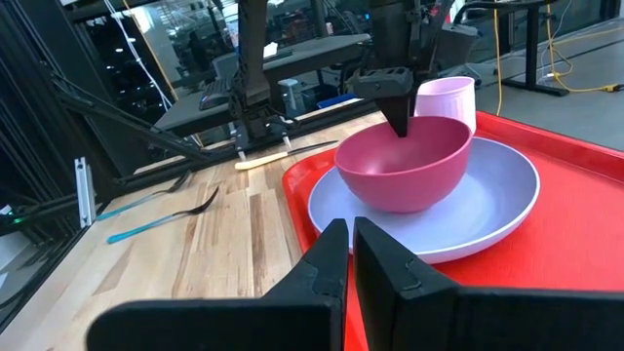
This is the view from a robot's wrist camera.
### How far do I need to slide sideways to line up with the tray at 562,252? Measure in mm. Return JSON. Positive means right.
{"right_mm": 201}

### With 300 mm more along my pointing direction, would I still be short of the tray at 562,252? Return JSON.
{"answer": false}

